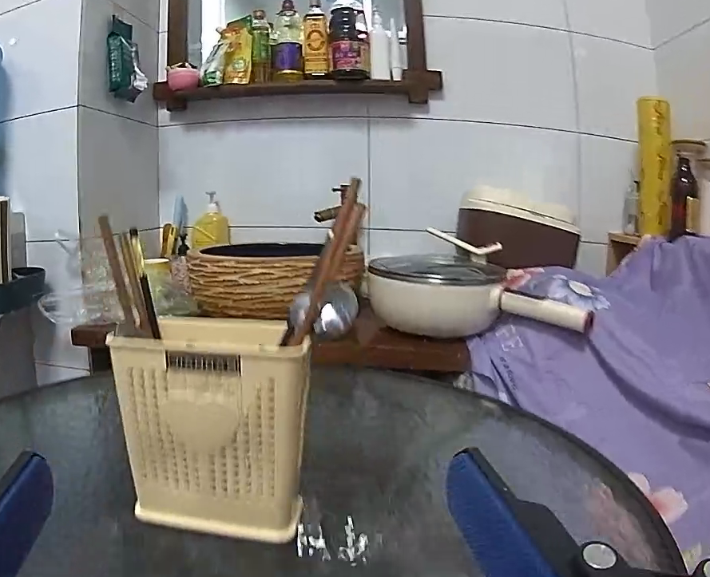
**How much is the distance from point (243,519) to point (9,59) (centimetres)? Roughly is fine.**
115

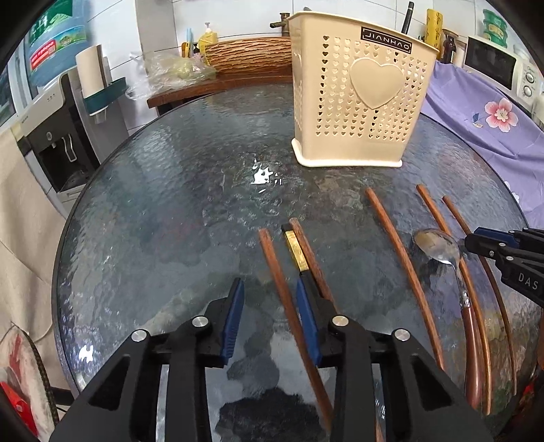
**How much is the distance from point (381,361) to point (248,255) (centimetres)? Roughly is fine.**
11

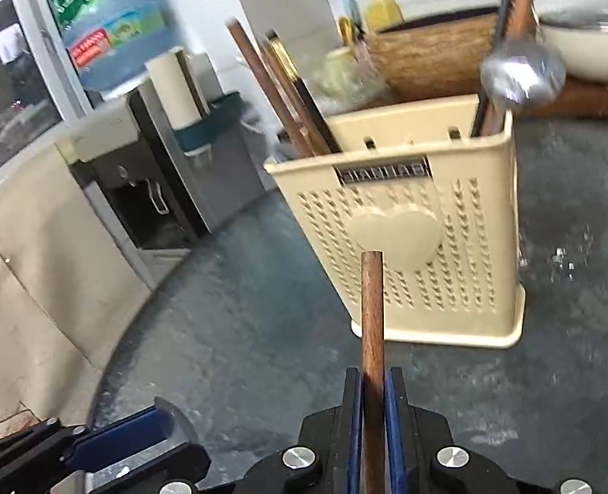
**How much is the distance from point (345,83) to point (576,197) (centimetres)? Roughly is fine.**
63

